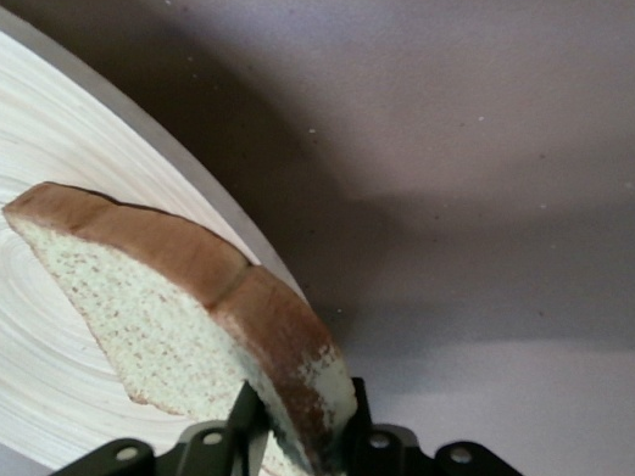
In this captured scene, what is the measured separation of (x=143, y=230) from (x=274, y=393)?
0.194 feet

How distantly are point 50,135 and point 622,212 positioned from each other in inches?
6.67

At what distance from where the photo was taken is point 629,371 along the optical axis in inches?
6.26

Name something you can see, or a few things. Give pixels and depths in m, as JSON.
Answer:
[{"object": "bread", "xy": [178, 303], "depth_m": 0.133}, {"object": "plate", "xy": [20, 182], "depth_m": 0.182}]

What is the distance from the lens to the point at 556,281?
14.8 centimetres

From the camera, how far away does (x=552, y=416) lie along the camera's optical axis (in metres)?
0.18

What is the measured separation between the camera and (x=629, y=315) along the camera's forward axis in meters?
0.15

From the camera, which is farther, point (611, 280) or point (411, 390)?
point (411, 390)

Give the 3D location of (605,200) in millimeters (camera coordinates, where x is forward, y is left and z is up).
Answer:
(127, -81, 11)

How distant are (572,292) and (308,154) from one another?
0.10m

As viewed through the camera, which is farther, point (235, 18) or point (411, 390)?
point (411, 390)

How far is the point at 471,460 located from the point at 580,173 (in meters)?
0.08

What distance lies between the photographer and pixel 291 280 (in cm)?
13.5

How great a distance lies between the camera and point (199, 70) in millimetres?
147

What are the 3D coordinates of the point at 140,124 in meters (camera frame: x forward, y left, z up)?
(0.121, 0.045, 0.029)

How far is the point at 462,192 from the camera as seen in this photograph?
141mm

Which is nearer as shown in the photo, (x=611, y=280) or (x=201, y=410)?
(x=611, y=280)

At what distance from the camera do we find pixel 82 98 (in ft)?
0.40
